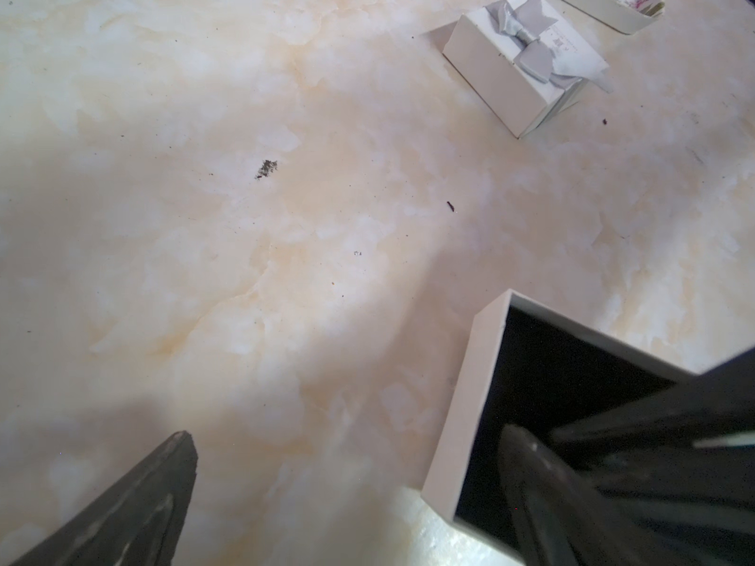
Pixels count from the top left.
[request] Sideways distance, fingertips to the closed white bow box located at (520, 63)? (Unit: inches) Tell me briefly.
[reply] Estimate: 4.0 inches right.
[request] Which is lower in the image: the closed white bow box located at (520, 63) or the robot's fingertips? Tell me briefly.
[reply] In the image, the robot's fingertips appear lower than the closed white bow box located at (520, 63).
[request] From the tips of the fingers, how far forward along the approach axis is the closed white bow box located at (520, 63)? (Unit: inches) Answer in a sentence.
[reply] That'd be 6.0 inches.
